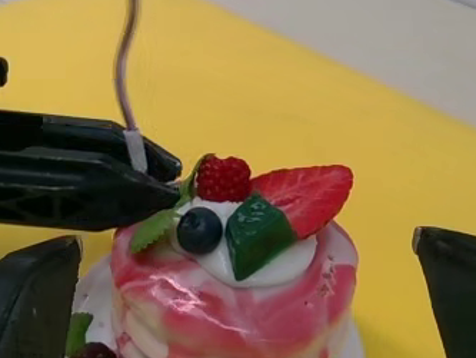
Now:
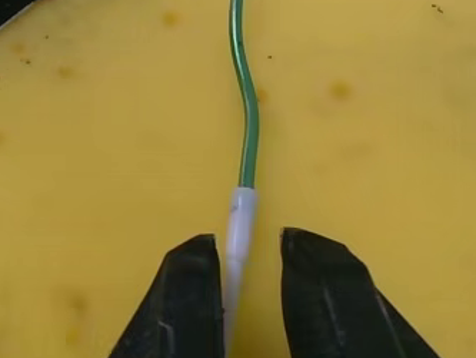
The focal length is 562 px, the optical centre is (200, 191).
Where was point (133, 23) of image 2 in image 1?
out of view
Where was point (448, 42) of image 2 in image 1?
out of view
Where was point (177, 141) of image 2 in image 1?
out of view
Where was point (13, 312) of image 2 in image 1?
out of view
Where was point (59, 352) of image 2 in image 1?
out of view
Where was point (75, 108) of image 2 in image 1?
out of view
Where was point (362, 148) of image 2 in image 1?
out of view
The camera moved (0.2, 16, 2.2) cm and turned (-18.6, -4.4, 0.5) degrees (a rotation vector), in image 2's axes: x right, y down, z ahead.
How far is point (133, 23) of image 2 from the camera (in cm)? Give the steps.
In image 1: out of view, so can't triangulate
Depth: about 15.0 cm
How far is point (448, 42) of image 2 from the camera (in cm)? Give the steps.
In image 1: out of view, so can't triangulate
Depth: about 14.7 cm
